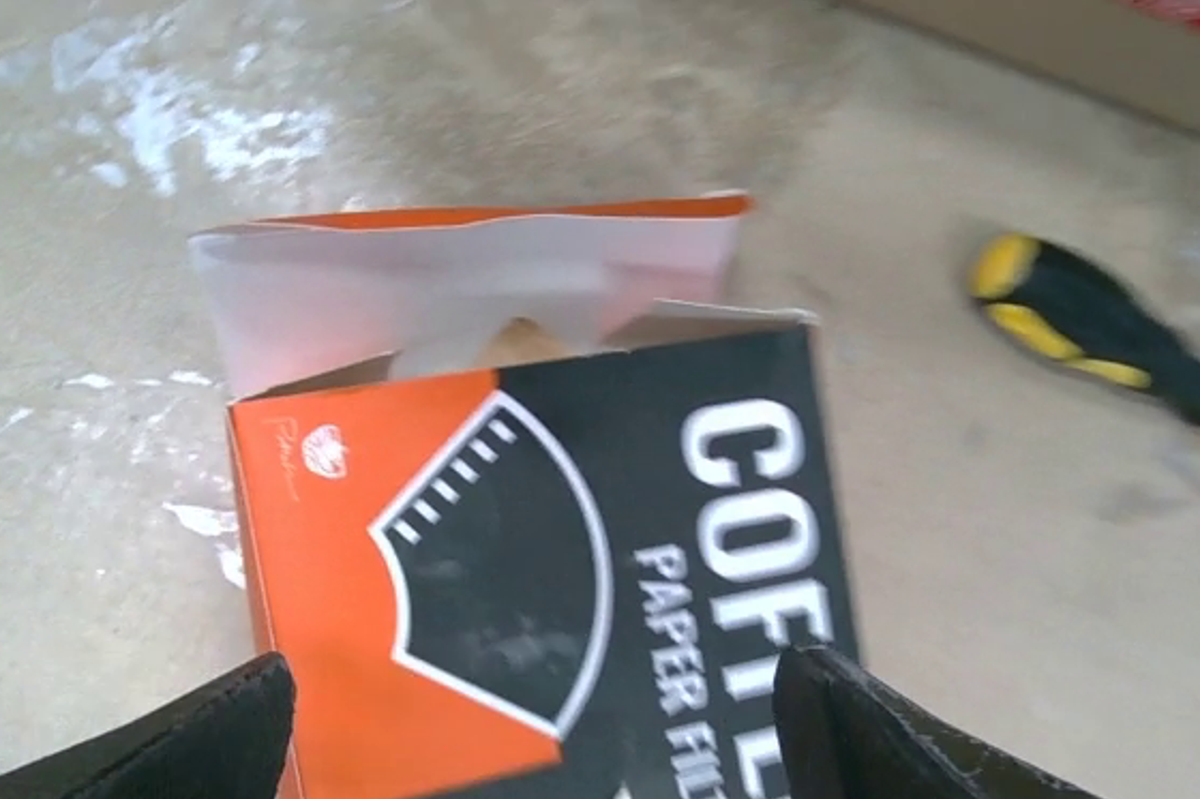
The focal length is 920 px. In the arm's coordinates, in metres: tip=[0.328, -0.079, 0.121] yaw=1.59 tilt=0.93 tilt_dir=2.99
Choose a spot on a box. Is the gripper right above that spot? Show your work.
Box: at (543, 538)
Spot straight below the gripper: (504, 643)
Gap right in the picture: about 0.008 m
Gap up in the picture: about 0.023 m
Picture right, in the arm's axes = (cos(yaw), sin(yaw)) = (cos(1.59), sin(1.59)) = (-0.019, 1.000)
Picture up, in the arm's axes = (-sin(yaw), cos(yaw)) = (-1.000, -0.019)
Move = gap right * picture right + gap up * picture up = 0.008 * (-0.019, 1.000) + 0.023 * (-1.000, -0.019) = (-0.023, 0.008) m
Goal = tip + move = (0.328, -0.079) + (-0.023, 0.008) = (0.305, -0.071) m
Distance to move = sqrt((-0.023)^2 + 0.008^2) = 0.024 m
Lined up (within 0.02 m)? 0.024 >= 0.02, so no
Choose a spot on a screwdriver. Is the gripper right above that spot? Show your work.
Screwdriver: at (1055, 300)
Spot straight below the gripper: (504, 643)
Gap right in the picture: about 0.162 m
Gap up in the picture: about 0.096 m
Picture right, in the arm's axes = (cos(yaw), sin(yaw)) = (cos(1.59), sin(1.59)) = (-0.019, 1.000)
Picture up, in the arm's axes = (-sin(yaw), cos(yaw)) = (-1.000, -0.019)
Move = gap right * picture right + gap up * picture up = 0.162 * (-0.019, 1.000) + 0.096 * (-1.000, -0.019) = (-0.099, 0.160) m
Goal = tip + move = (0.328, -0.079) + (-0.099, 0.160) = (0.229, 0.081) m
Distance to move = sqrt((-0.099)^2 + 0.160^2) = 0.188 m
Lined up (within 0.02 m)? 0.188 >= 0.02, so no
